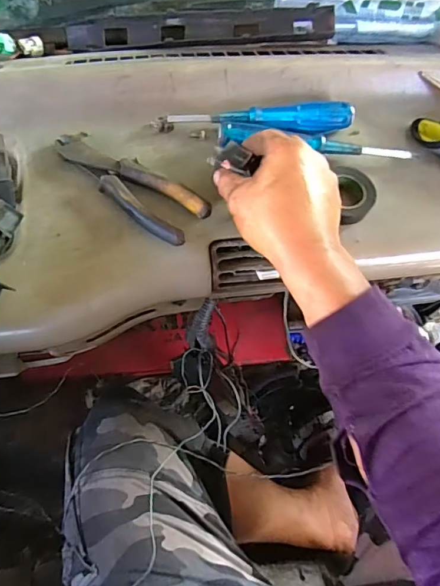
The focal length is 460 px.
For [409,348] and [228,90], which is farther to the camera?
[228,90]

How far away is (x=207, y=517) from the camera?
53.4cm

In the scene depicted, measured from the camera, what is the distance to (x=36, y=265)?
15.24 inches

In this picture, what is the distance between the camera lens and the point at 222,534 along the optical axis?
52.7 centimetres

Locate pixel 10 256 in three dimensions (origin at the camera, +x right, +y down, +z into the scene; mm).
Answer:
(-186, -32, 389)

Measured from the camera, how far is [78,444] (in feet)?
1.851

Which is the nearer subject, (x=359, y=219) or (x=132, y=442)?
(x=359, y=219)

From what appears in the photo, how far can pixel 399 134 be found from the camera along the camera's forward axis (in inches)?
18.87

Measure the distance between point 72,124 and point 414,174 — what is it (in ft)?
1.140

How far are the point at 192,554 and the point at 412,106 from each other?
1.704 feet

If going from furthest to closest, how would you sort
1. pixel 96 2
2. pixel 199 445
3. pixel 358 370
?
pixel 96 2 → pixel 199 445 → pixel 358 370

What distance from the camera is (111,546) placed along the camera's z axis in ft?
1.559

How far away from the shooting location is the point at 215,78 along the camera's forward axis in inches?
18.15

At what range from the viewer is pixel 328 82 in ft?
1.560

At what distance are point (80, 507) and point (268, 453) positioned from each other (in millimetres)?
481

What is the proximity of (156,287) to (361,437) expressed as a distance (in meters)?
0.201

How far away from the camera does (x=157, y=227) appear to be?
0.402 m

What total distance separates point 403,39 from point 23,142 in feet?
1.450

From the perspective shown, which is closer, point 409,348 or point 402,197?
point 409,348

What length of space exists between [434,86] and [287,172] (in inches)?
9.47

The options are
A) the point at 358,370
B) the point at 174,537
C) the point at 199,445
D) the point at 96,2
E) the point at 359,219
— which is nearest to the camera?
the point at 358,370

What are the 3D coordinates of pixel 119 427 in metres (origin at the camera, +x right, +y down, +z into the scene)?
(-0.121, 0.160, 0.543)

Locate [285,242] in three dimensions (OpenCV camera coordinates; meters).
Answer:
(0.049, -0.039, 0.351)
